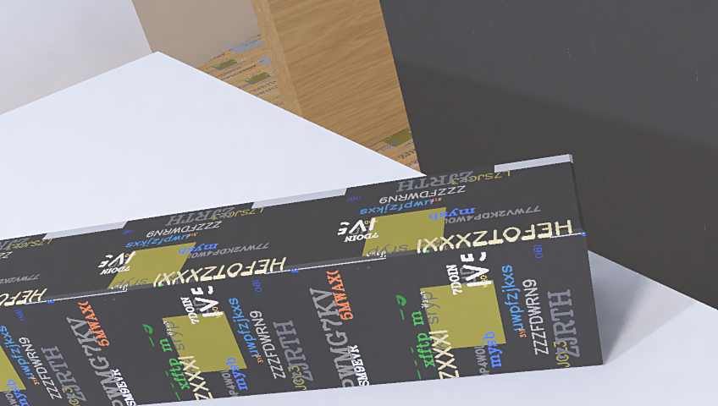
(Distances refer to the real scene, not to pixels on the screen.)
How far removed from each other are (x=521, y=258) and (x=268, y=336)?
7.1 centimetres

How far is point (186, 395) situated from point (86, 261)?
0.159ft

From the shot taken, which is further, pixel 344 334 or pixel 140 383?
pixel 140 383

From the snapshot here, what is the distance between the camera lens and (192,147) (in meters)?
0.408

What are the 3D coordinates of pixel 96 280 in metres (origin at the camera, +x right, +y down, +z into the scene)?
(-0.072, 0.021, 0.222)

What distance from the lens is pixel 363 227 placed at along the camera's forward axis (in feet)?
0.692

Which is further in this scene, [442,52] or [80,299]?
[442,52]

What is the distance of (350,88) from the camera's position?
7.408ft

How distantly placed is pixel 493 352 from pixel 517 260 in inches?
1.16

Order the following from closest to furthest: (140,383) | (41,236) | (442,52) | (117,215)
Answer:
(140,383) → (41,236) → (117,215) → (442,52)

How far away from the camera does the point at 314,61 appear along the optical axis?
85.61 inches

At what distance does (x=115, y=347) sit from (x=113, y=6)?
1.546 feet

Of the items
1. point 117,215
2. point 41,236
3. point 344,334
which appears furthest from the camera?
point 117,215

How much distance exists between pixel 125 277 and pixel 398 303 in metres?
0.076

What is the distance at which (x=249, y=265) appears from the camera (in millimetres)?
209

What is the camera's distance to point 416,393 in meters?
0.213

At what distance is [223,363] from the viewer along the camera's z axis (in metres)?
0.223

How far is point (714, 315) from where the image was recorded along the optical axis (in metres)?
0.211

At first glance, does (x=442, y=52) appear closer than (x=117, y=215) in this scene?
No

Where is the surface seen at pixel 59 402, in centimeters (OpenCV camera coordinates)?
(-9.0, 6.0, 24.2)

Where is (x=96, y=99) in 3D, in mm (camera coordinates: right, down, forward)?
(-171, -68, 525)

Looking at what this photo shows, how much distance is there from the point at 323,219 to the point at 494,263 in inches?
2.01

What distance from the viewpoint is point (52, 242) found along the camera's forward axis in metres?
0.251
